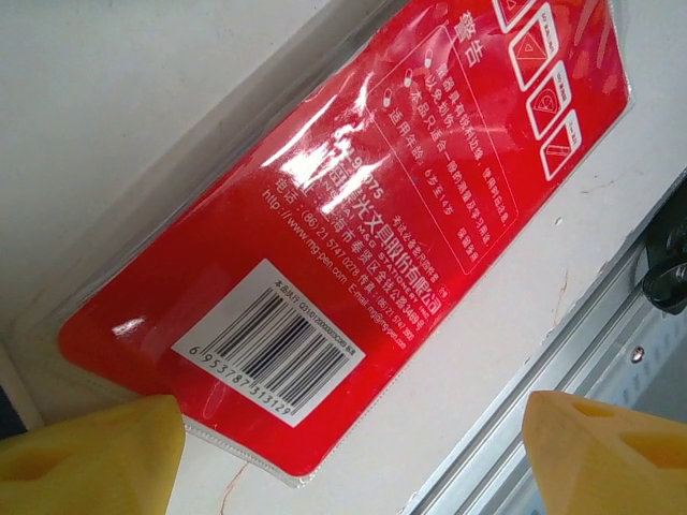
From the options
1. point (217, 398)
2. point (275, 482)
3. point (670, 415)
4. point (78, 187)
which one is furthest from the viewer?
point (670, 415)

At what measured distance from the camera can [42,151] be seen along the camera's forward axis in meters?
0.067

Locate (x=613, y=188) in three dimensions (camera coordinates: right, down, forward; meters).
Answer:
(0.108, -0.027, 0.167)

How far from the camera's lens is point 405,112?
9.2 centimetres

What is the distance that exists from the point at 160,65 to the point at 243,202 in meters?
0.027

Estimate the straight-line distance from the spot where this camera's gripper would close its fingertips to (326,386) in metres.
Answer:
0.014

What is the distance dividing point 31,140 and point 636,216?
0.706 feet

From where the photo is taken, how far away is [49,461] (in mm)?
70

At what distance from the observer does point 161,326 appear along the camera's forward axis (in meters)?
0.081

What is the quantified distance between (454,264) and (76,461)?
9.3 cm

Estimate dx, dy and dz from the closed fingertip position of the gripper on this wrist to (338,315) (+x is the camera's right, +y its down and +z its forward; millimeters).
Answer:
(-3, -21, 7)

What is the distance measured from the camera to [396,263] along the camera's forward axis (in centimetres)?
10.5

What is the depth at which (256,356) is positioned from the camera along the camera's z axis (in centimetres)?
9.3

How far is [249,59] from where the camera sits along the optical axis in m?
0.079

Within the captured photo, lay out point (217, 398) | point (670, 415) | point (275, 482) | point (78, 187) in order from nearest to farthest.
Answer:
1. point (78, 187)
2. point (217, 398)
3. point (275, 482)
4. point (670, 415)

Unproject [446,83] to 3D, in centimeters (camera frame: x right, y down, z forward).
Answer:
(2.3, -3.9, 9.5)

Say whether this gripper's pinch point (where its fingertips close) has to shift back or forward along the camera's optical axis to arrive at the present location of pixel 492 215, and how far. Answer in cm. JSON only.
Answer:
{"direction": "forward", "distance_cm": 2.4}

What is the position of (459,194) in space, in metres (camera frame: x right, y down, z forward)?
(0.030, -0.016, 0.109)

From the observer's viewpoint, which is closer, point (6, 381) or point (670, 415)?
point (6, 381)

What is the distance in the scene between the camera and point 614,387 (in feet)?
0.762

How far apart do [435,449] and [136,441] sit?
112mm

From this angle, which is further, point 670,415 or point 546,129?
point 670,415

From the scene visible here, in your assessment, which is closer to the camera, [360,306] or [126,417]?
[126,417]

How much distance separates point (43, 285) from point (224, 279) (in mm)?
31

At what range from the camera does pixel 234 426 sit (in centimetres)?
9.8

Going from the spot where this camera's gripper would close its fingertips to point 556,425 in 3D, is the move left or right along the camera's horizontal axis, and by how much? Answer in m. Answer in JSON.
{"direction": "right", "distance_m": 0.039}

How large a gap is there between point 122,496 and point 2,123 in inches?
2.51
